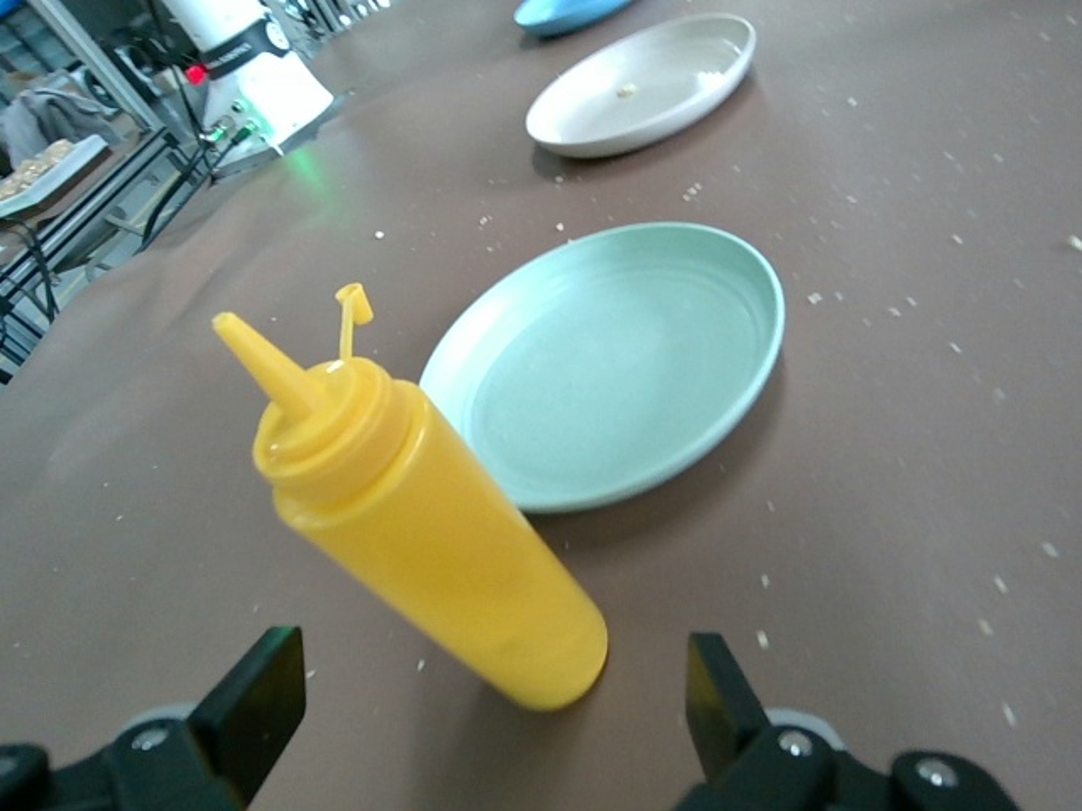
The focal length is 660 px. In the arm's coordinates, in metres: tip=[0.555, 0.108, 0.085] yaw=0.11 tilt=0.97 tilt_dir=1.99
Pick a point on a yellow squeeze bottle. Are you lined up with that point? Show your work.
Yellow squeeze bottle: at (366, 465)
Spot straight below the gripper: (623, 754)
Offset right in the picture ≈ -0.009 m
Offset up in the picture ≈ 0.022 m
Picture right, in the arm's axes = (cos(yaw), sin(yaw)) = (cos(0.11), sin(0.11)) = (0.994, 0.110)
Picture up, in the arm's axes = (-sin(yaw), cos(yaw)) = (-0.110, 0.994)
Move = offset right × picture right + offset up × picture up = -0.009 × (0.994, 0.110) + 0.022 × (-0.110, 0.994) = (-0.011, 0.021) m
Target = tip + move = (0.555, 0.108) + (-0.011, 0.021) = (0.544, 0.129) m
Distance to move = √((-0.011)² + 0.021²) = 0.024 m
Lined up (within 0.02 m)? 0.024 ≥ 0.02, so no
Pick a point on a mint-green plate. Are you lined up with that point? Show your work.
Mint-green plate: at (614, 359)
Spot straight below the gripper: (623, 754)
Offset right in the picture ≈ 0.018 m
Offset up in the picture ≈ 0.196 m
Picture right, in the arm's axes = (cos(yaw), sin(yaw)) = (cos(0.11), sin(0.11)) = (0.994, 0.110)
Picture up, in the arm's axes = (-sin(yaw), cos(yaw)) = (-0.110, 0.994)
Move = offset right × picture right + offset up × picture up = 0.018 × (0.994, 0.110) + 0.196 × (-0.110, 0.994) = (-0.004, 0.197) m
Target = tip + move = (0.555, 0.108) + (-0.004, 0.197) = (0.551, 0.305) m
Distance to move = √((-0.004)² + 0.197²) = 0.197 m
Lined up (within 0.02 m)? 0.197 ≥ 0.02, so no
